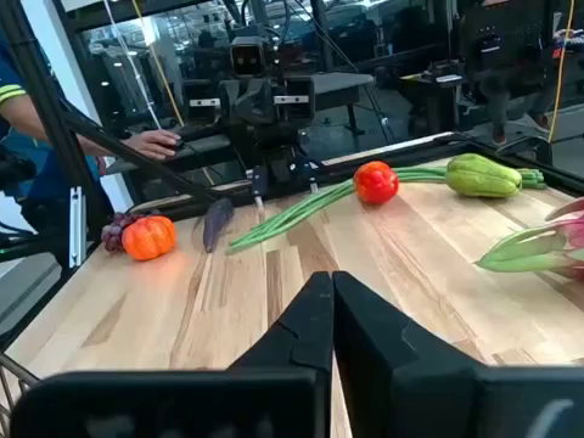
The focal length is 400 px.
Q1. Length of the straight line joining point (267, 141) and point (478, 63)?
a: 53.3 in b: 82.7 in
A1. b

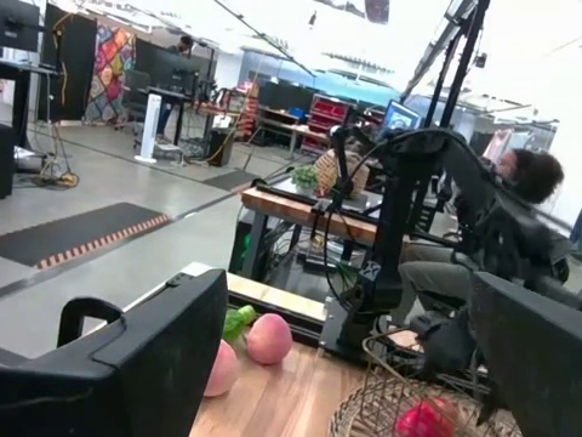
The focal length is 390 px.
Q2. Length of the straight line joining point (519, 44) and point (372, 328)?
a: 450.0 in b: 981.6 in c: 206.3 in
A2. c

